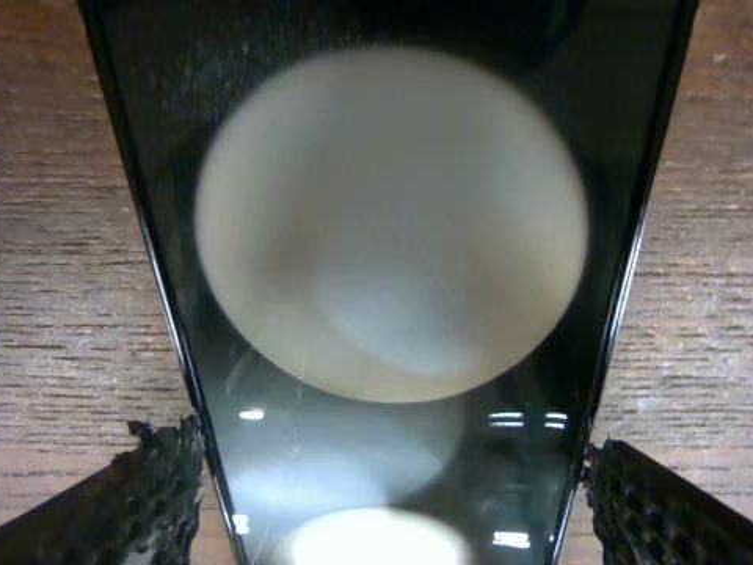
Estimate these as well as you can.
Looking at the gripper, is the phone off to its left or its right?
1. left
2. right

2. right

